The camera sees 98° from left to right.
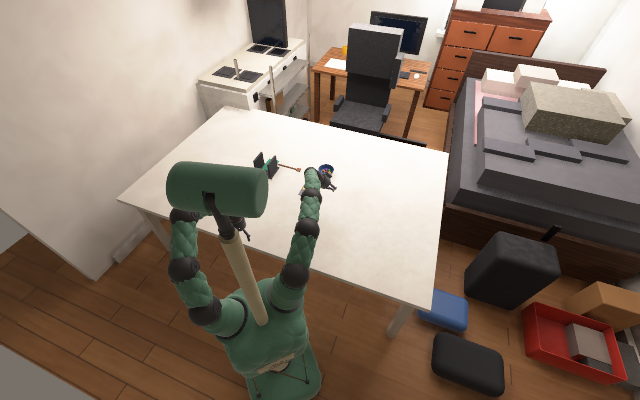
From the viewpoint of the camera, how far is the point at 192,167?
24.03 inches

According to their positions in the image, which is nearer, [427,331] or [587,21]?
[427,331]

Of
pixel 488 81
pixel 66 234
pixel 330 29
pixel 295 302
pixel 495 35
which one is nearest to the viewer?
pixel 295 302

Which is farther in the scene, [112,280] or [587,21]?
[587,21]

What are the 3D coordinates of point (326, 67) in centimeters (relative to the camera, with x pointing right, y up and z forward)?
(7.9, 161.7, 341.3)

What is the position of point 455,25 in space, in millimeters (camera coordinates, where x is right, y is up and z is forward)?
(1633, 2103, 3372)

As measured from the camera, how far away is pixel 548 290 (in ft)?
7.638

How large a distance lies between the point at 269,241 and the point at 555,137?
248.8cm

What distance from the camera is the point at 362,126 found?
112.09 inches

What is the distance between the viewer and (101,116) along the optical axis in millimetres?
2002

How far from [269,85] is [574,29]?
397.6 centimetres

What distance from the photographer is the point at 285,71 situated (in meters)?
3.116

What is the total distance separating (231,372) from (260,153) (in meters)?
1.544

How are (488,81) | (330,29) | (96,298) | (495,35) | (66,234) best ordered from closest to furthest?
1. (66,234)
2. (96,298)
3. (488,81)
4. (495,35)
5. (330,29)

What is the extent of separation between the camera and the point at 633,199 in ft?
6.170

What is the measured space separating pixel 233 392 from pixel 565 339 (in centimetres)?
240.4

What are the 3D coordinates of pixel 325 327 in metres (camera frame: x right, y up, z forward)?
(0.041, -0.961, 2.108)

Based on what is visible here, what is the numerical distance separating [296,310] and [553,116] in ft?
8.170

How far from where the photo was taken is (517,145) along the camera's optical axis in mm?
2194

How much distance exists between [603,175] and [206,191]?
272.3 cm

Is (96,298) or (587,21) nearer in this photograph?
(96,298)

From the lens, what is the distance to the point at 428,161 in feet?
7.435

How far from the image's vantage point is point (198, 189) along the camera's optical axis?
591 mm
